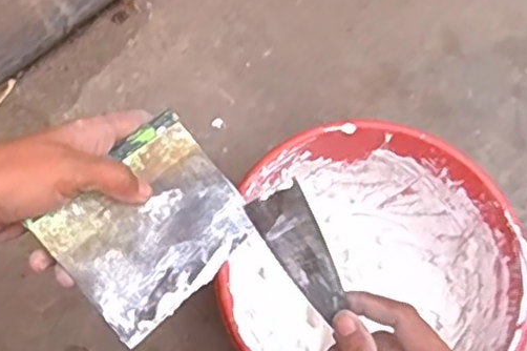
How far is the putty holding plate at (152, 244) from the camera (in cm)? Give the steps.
Endpoints: (78, 287), (218, 168)
Actual span ≈ 10.2 cm
Span in pixels = √((218 − 78)² + (287 − 168)²) = 184 px
Focal length ≈ 690 px
Distance = focal length × actual span / span in pixels = 690 × 10.2 / 184 = 38.2 cm
